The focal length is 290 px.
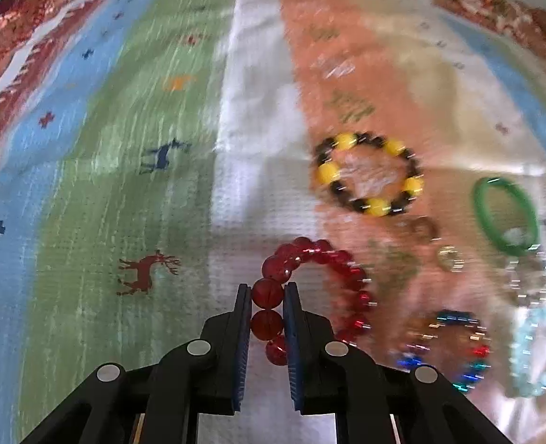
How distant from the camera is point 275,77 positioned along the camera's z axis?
9.19 inches

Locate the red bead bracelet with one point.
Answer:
[350, 277]

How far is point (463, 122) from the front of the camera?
23.1 cm

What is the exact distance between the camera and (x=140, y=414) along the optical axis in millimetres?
63

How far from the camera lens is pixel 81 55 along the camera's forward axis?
247mm

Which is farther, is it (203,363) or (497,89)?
(497,89)

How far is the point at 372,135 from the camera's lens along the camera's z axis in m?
0.209

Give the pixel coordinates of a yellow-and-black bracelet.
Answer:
[369,180]

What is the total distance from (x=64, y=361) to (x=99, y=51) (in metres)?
0.312

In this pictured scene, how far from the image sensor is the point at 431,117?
22.9 centimetres

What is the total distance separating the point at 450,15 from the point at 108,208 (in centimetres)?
68.1

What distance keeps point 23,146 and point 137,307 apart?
0.630 feet

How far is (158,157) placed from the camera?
183 mm

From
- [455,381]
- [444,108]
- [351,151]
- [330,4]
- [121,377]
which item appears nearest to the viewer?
[121,377]

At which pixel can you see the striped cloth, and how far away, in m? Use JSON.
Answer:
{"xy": [119, 175], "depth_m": 0.175}

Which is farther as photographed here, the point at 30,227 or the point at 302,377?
the point at 30,227

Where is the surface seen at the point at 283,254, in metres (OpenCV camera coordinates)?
(0.005, 0.014, 0.127)

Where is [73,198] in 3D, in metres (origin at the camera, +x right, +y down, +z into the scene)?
(-0.135, -0.016, 0.164)

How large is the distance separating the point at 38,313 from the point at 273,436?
14.9cm

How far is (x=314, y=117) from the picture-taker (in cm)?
21.4
